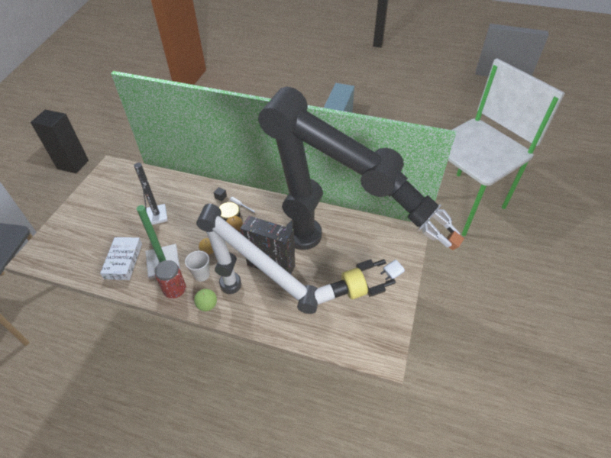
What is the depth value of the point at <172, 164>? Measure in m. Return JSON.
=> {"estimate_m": 2.26}
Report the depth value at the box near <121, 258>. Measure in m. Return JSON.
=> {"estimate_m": 1.59}
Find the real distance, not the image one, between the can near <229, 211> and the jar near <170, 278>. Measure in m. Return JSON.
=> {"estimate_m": 0.40}
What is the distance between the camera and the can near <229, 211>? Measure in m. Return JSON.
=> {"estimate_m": 1.74}
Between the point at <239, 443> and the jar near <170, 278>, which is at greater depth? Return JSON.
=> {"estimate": "point at <239, 443>"}
